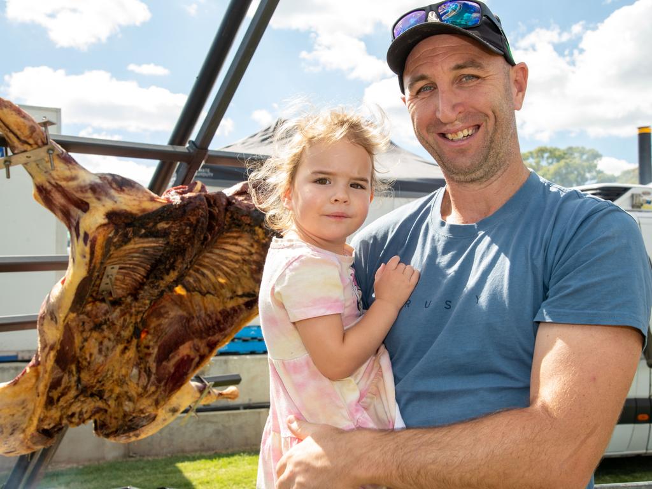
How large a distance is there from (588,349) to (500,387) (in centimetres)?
26

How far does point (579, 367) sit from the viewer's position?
4.75ft

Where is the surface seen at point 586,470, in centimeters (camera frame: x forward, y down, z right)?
(147, 53, 61)

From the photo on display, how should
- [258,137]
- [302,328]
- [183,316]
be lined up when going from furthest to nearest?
[258,137], [183,316], [302,328]

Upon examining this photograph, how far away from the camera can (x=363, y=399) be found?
6.12 feet

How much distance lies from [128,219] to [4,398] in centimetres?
89

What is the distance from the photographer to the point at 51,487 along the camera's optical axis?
6.19 meters

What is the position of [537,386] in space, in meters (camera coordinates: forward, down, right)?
(1.50, 0.34, 0.51)

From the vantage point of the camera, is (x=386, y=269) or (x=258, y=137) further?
(x=258, y=137)

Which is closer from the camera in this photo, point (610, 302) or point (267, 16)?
point (610, 302)

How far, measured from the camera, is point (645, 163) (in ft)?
39.8

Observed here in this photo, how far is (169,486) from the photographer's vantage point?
614cm

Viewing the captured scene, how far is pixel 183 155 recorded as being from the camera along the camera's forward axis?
281cm

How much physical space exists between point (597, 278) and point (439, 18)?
36.5 inches

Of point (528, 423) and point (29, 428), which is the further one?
point (29, 428)

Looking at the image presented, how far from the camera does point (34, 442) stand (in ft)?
8.49

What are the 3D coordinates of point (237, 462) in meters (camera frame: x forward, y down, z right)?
(7.10, 2.46, -1.00)

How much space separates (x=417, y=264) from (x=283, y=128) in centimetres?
66

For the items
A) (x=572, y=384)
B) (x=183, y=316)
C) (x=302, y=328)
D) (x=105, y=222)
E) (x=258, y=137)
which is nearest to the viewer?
(x=572, y=384)

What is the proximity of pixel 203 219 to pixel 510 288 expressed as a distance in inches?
47.7

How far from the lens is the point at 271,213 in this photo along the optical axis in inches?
88.8

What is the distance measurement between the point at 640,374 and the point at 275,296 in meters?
5.57

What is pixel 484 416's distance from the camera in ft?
5.00
